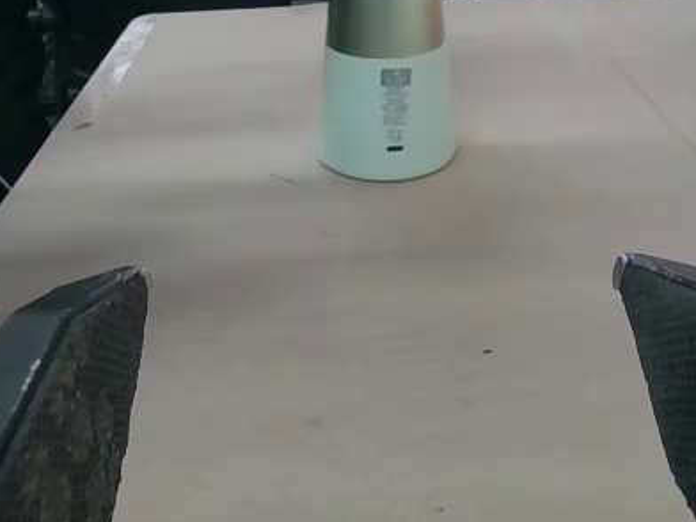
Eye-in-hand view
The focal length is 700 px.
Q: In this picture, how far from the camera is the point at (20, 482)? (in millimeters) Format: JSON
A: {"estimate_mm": 62}
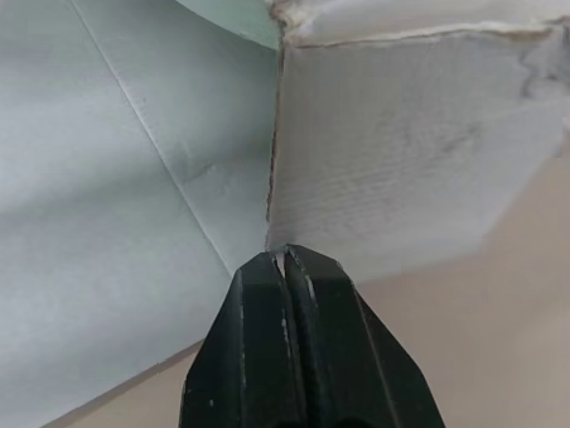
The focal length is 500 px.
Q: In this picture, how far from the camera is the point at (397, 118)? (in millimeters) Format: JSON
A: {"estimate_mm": 76}
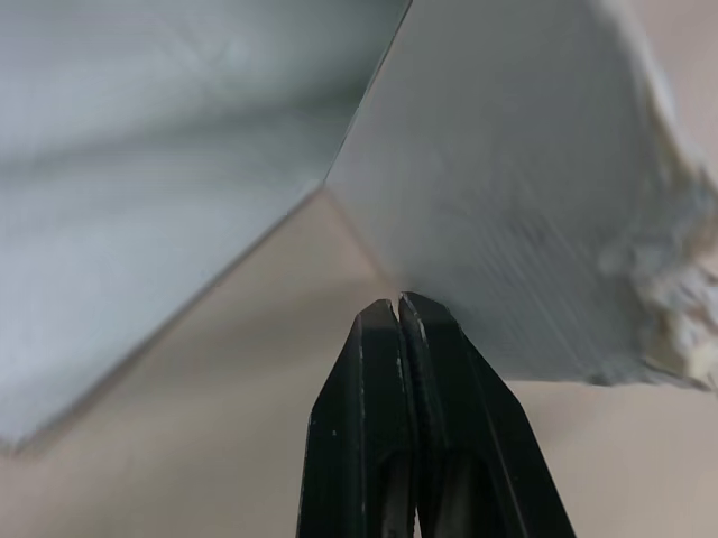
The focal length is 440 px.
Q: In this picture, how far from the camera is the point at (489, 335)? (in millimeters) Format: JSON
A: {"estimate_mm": 83}
